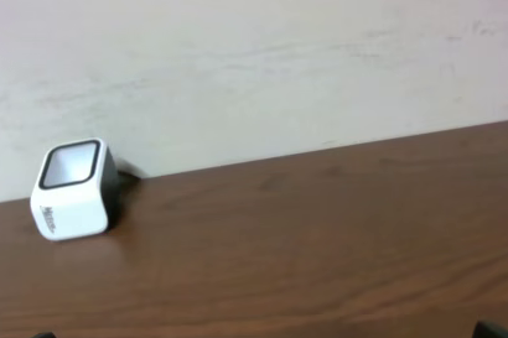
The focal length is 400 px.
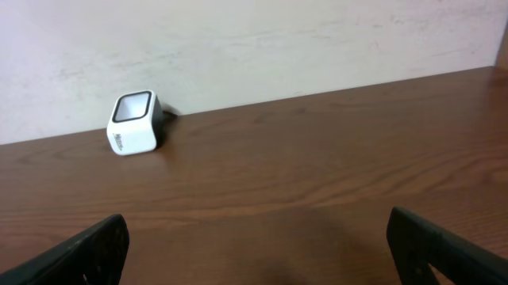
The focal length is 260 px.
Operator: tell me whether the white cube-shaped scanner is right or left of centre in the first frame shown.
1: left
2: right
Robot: 1
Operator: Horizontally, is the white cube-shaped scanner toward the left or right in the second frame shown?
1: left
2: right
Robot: 1
